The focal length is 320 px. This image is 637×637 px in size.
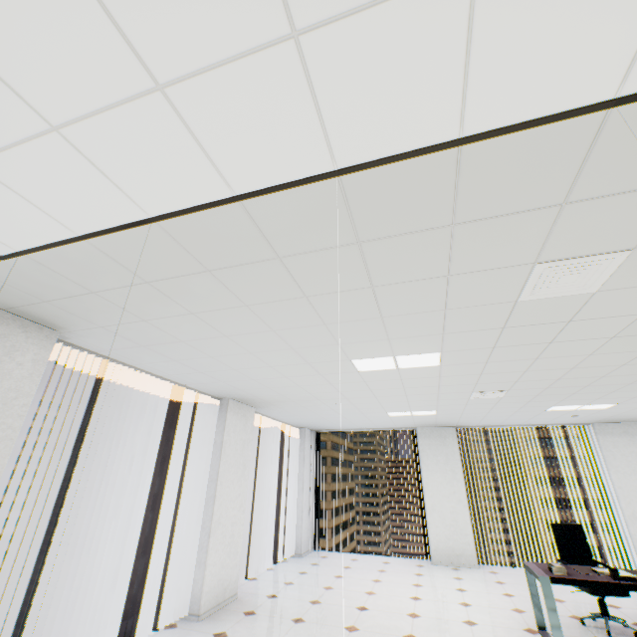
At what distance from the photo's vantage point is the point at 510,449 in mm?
69375

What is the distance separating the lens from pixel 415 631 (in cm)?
414

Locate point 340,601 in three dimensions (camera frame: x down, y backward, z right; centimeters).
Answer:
(451, -507, 36)

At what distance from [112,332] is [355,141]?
114 inches

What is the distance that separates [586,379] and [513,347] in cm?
195

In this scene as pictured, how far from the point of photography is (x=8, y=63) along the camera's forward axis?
1.04 m

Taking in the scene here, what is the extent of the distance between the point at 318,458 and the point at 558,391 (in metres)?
6.67

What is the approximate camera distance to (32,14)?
3.05ft

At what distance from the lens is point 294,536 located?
7969 mm

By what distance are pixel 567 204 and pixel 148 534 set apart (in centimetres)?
640

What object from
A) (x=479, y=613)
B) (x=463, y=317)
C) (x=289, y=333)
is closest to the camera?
(x=463, y=317)

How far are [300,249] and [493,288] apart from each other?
4.57 ft

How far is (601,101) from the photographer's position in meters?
1.12

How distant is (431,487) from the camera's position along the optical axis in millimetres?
7961

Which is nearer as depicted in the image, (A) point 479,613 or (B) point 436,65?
(B) point 436,65

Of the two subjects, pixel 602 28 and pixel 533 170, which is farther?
pixel 533 170

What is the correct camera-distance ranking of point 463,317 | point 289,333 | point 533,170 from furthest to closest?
point 289,333 > point 463,317 > point 533,170

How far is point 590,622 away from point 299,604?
4160 millimetres

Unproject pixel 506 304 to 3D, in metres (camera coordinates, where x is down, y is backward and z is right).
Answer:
(-0.11, -2.43, 1.43)

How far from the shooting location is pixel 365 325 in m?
2.83

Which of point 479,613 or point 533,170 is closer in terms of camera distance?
point 533,170

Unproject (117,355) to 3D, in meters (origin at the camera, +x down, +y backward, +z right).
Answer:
(0.43, -3.67, -2.31)

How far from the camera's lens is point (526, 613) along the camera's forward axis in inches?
187
